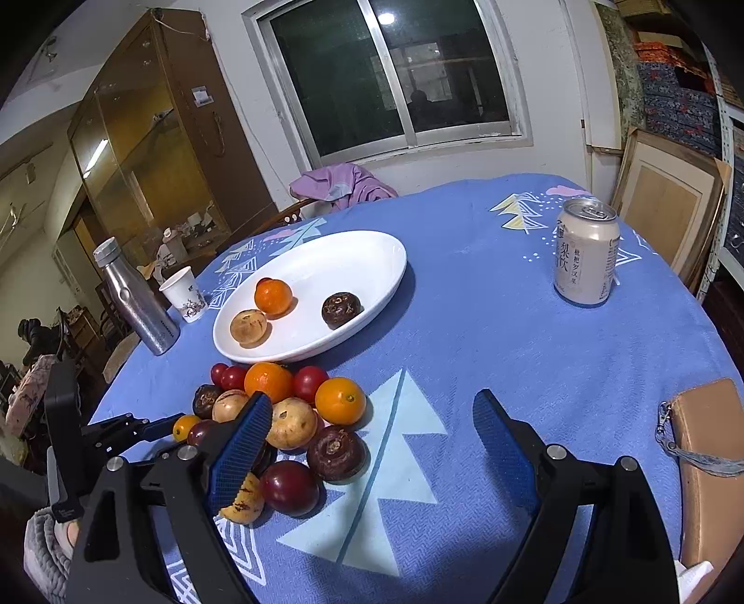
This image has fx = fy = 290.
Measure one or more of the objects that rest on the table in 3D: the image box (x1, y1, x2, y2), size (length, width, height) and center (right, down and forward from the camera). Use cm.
red grape: [261, 460, 319, 517], [3.6, 3.0, 3.5], [-5.0, 12.5, 15.3] cm

